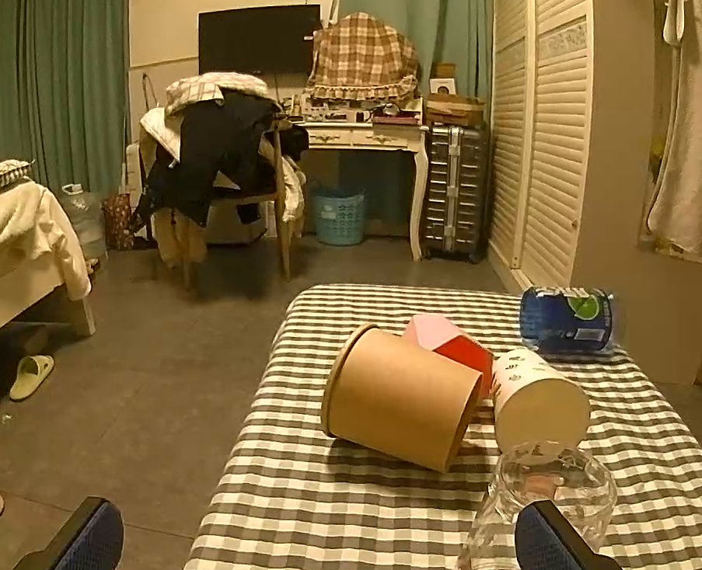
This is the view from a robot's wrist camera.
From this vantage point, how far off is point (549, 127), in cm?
166.9cm
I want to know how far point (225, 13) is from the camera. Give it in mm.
2493mm
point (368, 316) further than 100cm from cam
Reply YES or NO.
NO
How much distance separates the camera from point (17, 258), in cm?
118.0cm
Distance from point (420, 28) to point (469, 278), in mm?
1487mm
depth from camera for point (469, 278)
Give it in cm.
228.1cm
